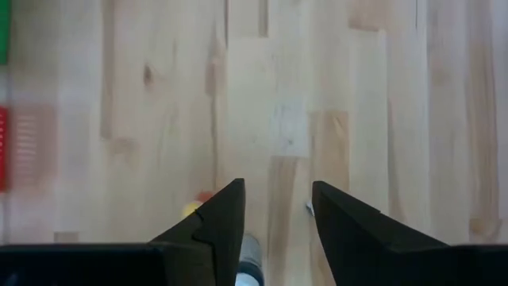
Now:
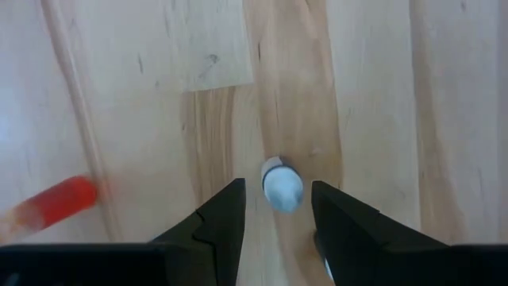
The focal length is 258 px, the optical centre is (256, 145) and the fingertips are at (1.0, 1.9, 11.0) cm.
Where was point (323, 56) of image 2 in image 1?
[344, 149]
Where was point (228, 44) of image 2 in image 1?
[298, 136]
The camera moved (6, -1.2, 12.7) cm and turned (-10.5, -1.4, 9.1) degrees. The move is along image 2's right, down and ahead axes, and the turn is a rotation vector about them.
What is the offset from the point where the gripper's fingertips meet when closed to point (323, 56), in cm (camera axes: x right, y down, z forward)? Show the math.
Match in image 1: (344, 149)
Lens distortion: small
Without the rotation = (344, 149) rotated by (10.5, 1.4, -9.1) degrees = (349, 86)
Disparity in y = 86 - 56 = 30 px
Pixels from centre = 86 - 145 = -59 px
Depth = (focal length * move down - pixels from centre * move ahead) / disparity = (258 * (-1.2) - (-59) * 12.7) / 30 = (-309.6 - (-749.3)) / 30 = 439.7 / 30 = 14.7 cm
Right of the camera = (x - centre x) * depth / focal length = (323 - 256) * 14.7 / 258 = 3.8 cm
Down from the camera = (y - centre y) * depth / focal length = (56 - 145) * 14.7 / 258 = -5.1 cm
Offset = (right, down, depth) - fingertips = (3.8, -5.1, 14.7) - (1.0, 1.9, 11.0) = (2.8, -7.0, 3.7) cm
Would closing now pinch that exact spot? no
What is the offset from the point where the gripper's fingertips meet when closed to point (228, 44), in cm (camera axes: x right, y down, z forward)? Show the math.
Match in image 1: (298, 136)
Lens distortion: small
Without the rotation = (298, 136) rotated by (10.5, 1.4, -9.1) degrees = (300, 81)
Disparity in x = 300 - 228 = 72 px
Pixels from centre = 300 - 256 = 44 px
Depth = (focal length * move right - pixels from centre * move ahead) / disparity = (258 * 6 - 44 * 12.7) / 72 = (1548 - 558.8) / 72 = 989.2 / 72 = 13.7 cm
Right of the camera = (x - centre x) * depth / focal length = (228 - 256) * 13.7 / 258 = -1.5 cm
Down from the camera = (y - centre y) * depth / focal length = (44 - 145) * 13.7 / 258 = -5.4 cm
Offset = (right, down, depth) - fingertips = (-1.5, -5.4, 13.7) - (1.0, 1.9, 11.0) = (-2.5, -7.3, 2.7) cm
Would closing now pinch that exact spot? no
